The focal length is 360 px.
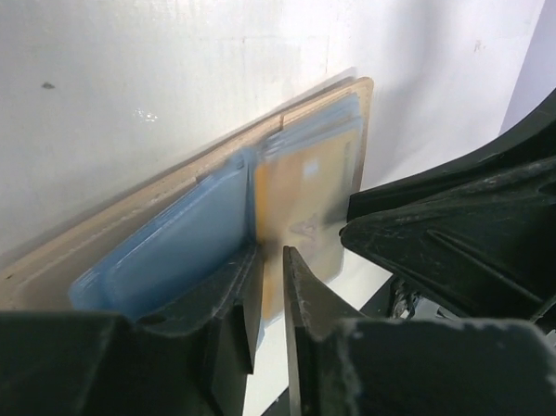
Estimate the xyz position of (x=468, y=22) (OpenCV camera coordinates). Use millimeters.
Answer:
(143, -139, 266)

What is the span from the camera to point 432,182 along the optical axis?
164 mm

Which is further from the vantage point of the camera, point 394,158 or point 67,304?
point 394,158

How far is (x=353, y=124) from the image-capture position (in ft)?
0.542

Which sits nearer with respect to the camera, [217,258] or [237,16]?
[237,16]

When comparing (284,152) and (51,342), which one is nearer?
(51,342)

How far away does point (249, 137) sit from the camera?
12.3 centimetres

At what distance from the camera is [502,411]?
0.027 meters

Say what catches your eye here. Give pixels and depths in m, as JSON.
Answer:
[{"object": "card holder", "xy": [82, 248], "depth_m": 0.090}, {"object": "light blue-grey credit card", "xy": [166, 253], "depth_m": 0.109}, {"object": "blurred tan-gold card", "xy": [305, 196], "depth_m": 0.153}]

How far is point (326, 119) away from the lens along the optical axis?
0.151 m

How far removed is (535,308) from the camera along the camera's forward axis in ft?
0.460

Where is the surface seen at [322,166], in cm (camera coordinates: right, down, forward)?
(1.9, -1.8, 15.5)

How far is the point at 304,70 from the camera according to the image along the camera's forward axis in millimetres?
136

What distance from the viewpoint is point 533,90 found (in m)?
0.550

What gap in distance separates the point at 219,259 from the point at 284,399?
163mm

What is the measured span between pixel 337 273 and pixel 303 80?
0.113 metres

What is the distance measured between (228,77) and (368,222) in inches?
3.21

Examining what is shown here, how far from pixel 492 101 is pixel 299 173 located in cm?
40.6
